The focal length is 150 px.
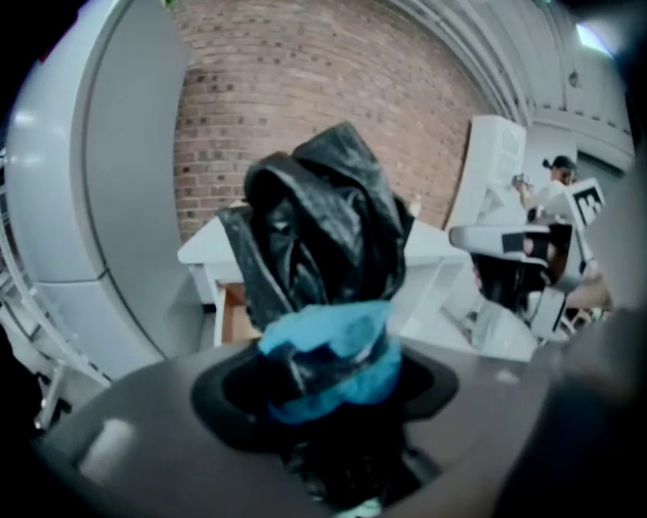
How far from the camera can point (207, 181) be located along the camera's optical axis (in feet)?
1.977

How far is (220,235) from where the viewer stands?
29.8 cm

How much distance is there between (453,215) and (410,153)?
32.22 inches

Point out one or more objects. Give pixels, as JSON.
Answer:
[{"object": "blue band", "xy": [345, 322]}]

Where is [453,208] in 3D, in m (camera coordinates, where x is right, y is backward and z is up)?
(1.288, -1.232, 0.507)

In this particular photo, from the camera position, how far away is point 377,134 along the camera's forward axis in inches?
29.23

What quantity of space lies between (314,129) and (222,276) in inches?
31.26

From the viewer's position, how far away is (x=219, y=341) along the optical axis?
26.1 cm

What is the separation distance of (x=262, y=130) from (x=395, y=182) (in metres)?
0.865

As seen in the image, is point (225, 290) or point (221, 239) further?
point (225, 290)

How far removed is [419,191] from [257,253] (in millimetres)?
1343

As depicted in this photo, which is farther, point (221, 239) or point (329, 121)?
point (329, 121)

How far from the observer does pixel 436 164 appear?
96.6 centimetres

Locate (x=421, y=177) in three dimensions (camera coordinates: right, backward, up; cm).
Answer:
(74.6, -98.5, 62.4)

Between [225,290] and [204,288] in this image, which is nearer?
[225,290]

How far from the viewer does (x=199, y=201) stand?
2.060 feet

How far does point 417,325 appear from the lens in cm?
92.8

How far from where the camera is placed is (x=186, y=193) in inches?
23.13
